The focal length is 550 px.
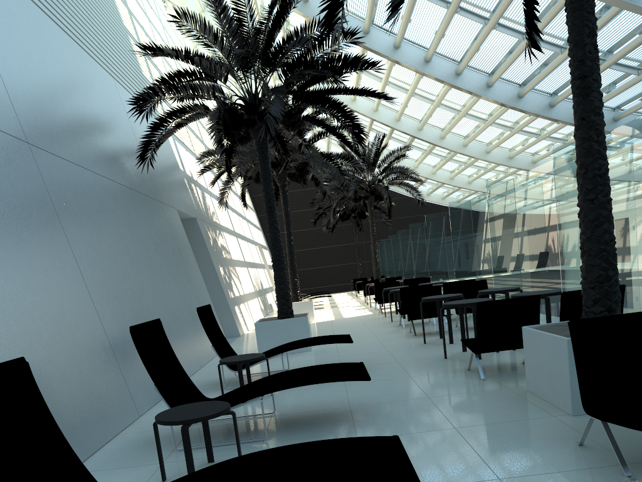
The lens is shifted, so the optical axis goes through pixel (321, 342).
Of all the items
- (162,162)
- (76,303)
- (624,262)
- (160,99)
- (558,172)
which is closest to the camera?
(76,303)

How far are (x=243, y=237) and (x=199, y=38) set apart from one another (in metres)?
14.4

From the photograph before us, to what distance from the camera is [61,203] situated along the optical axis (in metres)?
6.34

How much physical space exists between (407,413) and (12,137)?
495 cm

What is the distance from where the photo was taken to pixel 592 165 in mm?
4712

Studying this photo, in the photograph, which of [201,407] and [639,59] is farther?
[639,59]

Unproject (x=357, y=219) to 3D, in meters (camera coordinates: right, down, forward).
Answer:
(2.21, -7.45, 33.00)

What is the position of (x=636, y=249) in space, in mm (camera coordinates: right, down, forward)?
(3616, -1070, 6274)

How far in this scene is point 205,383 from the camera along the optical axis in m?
8.10

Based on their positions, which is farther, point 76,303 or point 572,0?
point 76,303

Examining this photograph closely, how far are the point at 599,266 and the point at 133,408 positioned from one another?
506 centimetres

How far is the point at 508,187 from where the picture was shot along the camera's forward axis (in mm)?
9771

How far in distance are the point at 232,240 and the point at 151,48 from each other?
35.8 feet

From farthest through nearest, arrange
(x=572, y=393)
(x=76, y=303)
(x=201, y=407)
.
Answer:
1. (x=76, y=303)
2. (x=572, y=393)
3. (x=201, y=407)

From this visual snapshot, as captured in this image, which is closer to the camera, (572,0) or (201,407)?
(201,407)

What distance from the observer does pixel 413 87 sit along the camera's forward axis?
1782cm

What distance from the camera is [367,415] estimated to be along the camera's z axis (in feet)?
17.3

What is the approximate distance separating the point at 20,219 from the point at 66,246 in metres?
0.81

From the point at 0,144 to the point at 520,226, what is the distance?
7973mm

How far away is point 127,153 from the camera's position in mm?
9851

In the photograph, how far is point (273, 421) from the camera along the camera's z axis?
5.48 meters

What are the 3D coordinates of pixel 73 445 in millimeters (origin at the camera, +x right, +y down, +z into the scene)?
(-2182, 906, 4810)

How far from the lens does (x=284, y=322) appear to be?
10096mm
